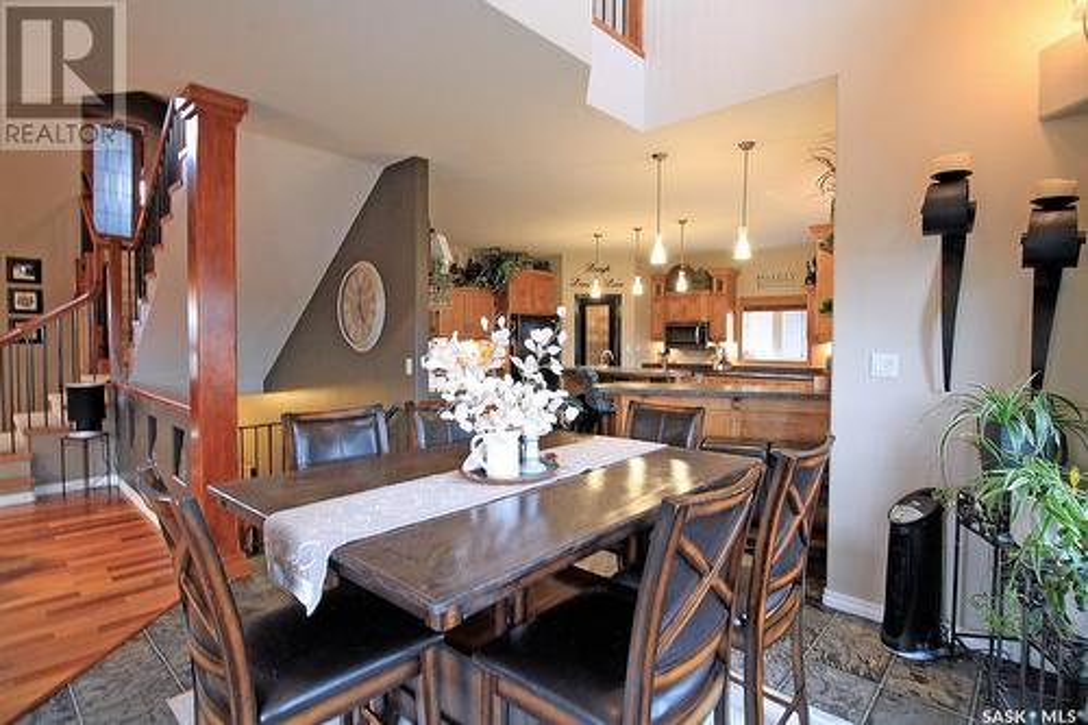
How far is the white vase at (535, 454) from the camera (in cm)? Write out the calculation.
Edge pixels: (532, 434), (533, 475)
True size ≈ 15.2 cm
Size in the image = √((533 − 532)² + (475 − 434)²) = 41 px
Focal length ≈ 560 px
Depth = focal length × true size / size in the image = 560 × 15.2 / 41 = 207.6 cm
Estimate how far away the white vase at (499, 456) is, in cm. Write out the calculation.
Edge pixels: (500, 431), (500, 480)
True size ≈ 17.1 cm
Size in the image = 480 − 431 = 49 px
Depth = focal length × true size / size in the image = 560 × 17.1 / 49 = 195.4 cm
